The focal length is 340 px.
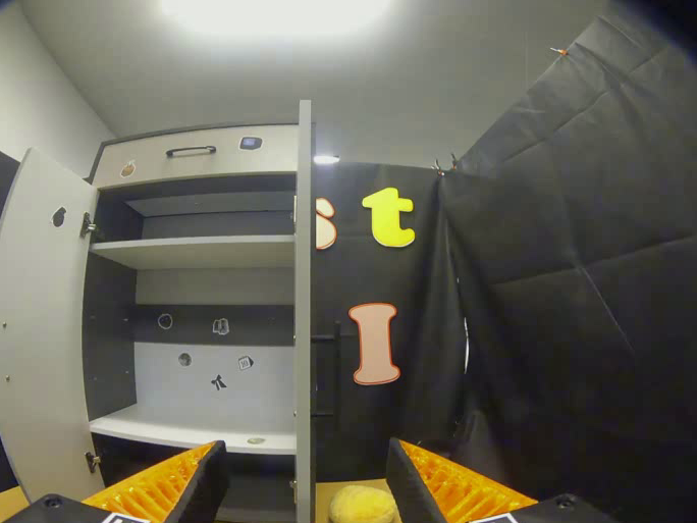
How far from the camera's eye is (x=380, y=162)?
1.476m

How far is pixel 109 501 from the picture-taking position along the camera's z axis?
0.183ft

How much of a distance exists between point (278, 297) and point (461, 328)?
66.3 cm

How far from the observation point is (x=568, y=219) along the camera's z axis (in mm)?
610

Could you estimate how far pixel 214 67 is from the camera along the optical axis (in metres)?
1.565

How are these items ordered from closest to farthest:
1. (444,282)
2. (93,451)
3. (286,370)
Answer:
(93,451) < (286,370) < (444,282)

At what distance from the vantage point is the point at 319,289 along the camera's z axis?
1129 millimetres

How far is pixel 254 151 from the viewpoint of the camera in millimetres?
702

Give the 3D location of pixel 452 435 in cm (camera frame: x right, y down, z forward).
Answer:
(39.5, 68.0, 97.0)

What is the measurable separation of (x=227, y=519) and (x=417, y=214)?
1.308 meters

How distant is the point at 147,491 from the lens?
0.226ft

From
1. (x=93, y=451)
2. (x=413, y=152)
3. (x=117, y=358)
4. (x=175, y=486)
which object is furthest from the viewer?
(x=413, y=152)

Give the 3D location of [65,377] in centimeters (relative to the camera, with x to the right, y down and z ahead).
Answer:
(-56.9, 24.3, 43.6)

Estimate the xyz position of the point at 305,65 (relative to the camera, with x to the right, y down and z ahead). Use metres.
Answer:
(-0.199, -1.290, 1.560)

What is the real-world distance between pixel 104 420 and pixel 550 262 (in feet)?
3.613

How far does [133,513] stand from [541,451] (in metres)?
0.868

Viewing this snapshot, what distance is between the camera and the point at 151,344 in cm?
75.6

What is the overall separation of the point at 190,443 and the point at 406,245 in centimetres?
104.2

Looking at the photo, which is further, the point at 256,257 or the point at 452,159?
the point at 452,159

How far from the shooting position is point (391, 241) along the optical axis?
1.251m

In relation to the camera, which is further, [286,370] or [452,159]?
[452,159]

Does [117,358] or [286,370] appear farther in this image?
[286,370]

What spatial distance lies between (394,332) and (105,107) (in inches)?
102.84
